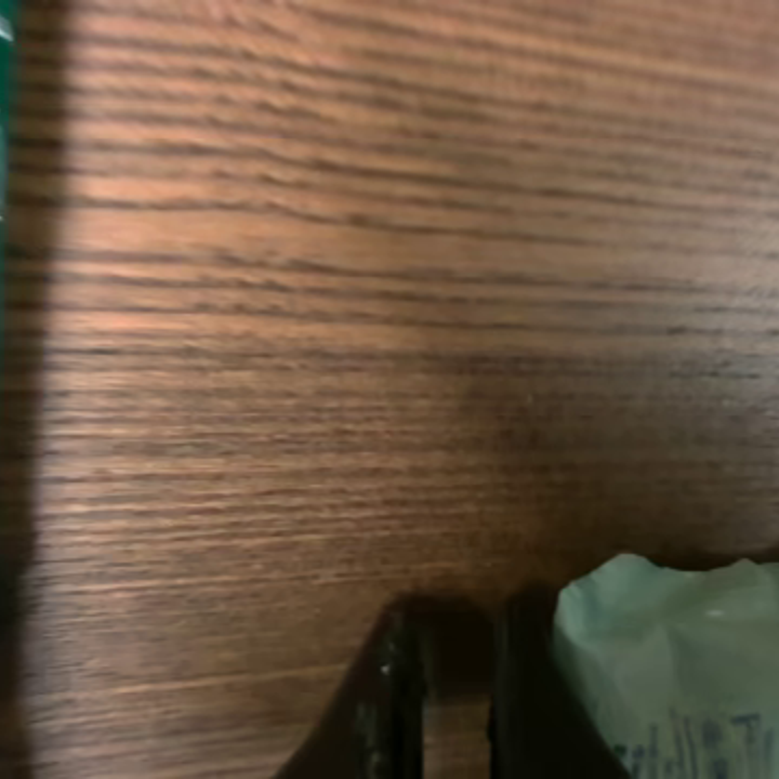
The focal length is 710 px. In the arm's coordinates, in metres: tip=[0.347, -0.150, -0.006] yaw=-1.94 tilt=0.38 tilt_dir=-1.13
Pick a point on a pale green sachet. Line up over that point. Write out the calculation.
Pale green sachet: pixel (758, 671)
Spot straight below the gripper: (441, 614)
Error right in the image ≈ 0.037 m
Error up in the image ≈ -0.002 m
Image right, in the arm's axes = (cos(yaw), sin(yaw)) = (cos(-1.94), sin(-1.94)) = (-0.361, -0.933)
Image up, in the arm's axes = (-sin(yaw), cos(yaw)) = (0.933, -0.361)
Move = error right × image right + error up × image up = 0.037 × (-0.361, -0.933) + (-0.002) × (0.933, -0.361) = (-0.015, -0.034) m
Target = tip + move = (0.347, -0.150) + (-0.015, -0.034) = (0.332, -0.184) m
Length of the move = √((-0.015)² + (-0.034)²) = 0.037 m
Lined up before the move (within 0.02 m)? 0.037 ≥ 0.02, so no
